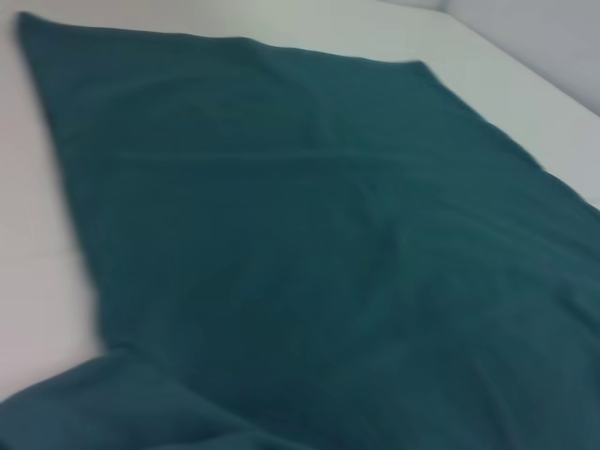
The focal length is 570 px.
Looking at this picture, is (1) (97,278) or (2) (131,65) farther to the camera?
(2) (131,65)

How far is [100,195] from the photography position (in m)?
0.391

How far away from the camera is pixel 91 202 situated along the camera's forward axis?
0.383 m

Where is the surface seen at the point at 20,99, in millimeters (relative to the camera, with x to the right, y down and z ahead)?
(-216, -101, 456)

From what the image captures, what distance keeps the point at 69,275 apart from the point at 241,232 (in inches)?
4.70

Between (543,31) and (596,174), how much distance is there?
36.5 cm

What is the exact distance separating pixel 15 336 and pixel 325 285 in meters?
0.189

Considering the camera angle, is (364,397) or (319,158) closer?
(364,397)

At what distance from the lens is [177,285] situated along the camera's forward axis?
13.71 inches

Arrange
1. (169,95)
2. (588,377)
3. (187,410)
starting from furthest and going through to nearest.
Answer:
(169,95) > (588,377) > (187,410)

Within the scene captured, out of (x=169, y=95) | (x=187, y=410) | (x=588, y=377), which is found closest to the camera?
(x=187, y=410)

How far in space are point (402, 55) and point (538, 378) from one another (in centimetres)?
56.4

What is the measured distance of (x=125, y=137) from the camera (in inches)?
17.93

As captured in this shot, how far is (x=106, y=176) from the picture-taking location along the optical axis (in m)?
0.409

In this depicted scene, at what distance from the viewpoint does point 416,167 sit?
1.842ft

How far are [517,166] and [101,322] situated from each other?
0.489m

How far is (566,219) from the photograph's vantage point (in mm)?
564

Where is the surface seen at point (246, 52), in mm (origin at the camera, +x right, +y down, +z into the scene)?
(-54, -201, 658)

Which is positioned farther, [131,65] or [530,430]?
[131,65]

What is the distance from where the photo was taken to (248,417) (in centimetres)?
29.3

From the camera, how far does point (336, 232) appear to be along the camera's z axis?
43.6cm

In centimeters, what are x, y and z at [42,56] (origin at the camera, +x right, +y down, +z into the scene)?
(-22.6, -15.5, 52.0)

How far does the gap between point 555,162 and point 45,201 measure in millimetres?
556
